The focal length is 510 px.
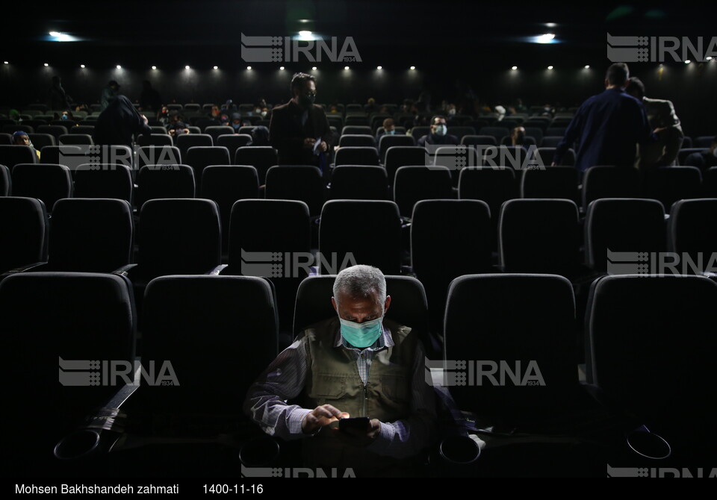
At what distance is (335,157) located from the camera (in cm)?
489

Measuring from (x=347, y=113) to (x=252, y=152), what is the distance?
934 cm

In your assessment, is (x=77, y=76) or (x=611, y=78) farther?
(x=77, y=76)

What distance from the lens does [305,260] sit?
2.63 m

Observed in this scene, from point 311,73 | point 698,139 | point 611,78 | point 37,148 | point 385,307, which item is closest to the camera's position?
point 385,307

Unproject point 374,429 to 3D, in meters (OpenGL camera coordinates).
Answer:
(0.04, -0.46, -1.30)

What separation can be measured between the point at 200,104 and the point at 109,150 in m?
13.8

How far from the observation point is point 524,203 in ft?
8.77

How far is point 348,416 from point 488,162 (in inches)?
163

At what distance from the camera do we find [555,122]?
1089 cm

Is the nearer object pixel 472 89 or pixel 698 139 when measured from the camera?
pixel 698 139

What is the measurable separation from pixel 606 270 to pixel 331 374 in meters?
1.87

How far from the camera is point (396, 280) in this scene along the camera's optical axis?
1.69m

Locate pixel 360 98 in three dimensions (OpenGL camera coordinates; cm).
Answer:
(7, 530, -1772)

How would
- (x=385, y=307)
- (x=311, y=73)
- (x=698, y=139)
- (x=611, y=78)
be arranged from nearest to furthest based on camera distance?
1. (x=385, y=307)
2. (x=611, y=78)
3. (x=698, y=139)
4. (x=311, y=73)

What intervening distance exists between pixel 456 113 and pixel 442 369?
12.4 meters

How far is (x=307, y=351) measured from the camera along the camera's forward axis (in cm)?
153

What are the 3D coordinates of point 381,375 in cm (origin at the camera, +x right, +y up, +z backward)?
(7, -37, -149)

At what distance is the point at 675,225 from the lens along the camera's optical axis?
269 centimetres

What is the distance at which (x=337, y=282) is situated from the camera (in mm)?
1498

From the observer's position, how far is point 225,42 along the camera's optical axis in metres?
15.2

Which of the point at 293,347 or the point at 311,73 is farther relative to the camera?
the point at 311,73

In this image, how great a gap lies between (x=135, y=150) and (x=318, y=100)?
12435 mm
